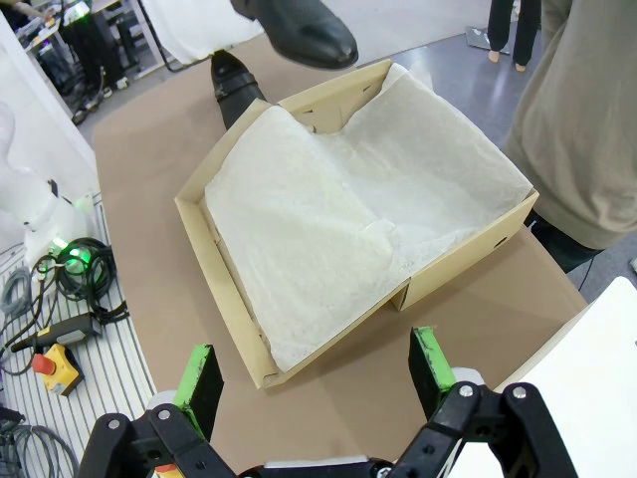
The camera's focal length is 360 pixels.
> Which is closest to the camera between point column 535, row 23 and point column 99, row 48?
Point column 535, row 23, by the look of it.
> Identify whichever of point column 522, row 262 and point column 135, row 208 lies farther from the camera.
Point column 135, row 208 is further away.
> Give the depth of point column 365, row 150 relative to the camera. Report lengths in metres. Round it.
Somewhere near 0.59 meters.
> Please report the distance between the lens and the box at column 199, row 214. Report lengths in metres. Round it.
I'd estimate 0.56 meters.
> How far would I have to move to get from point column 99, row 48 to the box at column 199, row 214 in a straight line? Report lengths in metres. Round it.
It's about 2.70 meters.
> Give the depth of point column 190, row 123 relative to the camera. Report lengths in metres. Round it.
It's about 0.69 meters away.
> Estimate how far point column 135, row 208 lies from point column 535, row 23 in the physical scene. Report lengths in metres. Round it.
Close to 2.48 meters.
